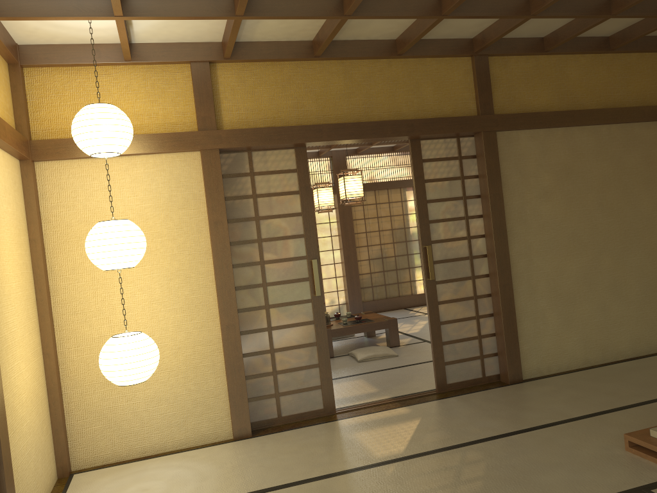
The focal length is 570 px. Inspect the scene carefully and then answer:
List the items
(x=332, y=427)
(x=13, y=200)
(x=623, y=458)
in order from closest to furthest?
(x=623, y=458) → (x=13, y=200) → (x=332, y=427)

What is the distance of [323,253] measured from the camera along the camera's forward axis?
10.3 m

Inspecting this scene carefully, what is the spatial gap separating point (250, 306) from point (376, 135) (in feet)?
5.69

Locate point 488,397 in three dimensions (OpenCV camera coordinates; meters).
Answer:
(1.32, 1.24, 4.69)

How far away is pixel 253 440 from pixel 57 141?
2595mm

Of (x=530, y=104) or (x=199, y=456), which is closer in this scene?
(x=199, y=456)

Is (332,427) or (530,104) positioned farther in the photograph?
(530,104)

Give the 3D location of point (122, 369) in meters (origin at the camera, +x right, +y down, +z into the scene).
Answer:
(-1.23, 0.73, 3.39)

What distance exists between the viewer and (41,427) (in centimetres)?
369

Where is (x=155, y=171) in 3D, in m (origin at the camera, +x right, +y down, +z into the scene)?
(-1.30, -0.56, 4.27)

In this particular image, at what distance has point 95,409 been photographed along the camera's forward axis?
4134 millimetres

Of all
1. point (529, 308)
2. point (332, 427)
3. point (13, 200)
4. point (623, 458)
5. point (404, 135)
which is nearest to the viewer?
point (623, 458)

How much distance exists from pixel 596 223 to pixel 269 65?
10.9 feet

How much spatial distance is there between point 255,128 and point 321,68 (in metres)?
0.78

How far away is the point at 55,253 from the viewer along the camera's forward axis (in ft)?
13.4

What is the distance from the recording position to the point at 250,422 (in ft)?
14.4

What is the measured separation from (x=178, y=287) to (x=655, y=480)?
10.7ft

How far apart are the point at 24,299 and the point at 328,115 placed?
8.55 feet

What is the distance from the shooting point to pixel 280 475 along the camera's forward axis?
357 cm

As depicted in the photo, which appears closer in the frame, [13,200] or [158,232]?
[13,200]

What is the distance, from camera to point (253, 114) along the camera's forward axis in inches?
176

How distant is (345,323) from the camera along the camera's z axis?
23.6 feet

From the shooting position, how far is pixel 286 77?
179 inches
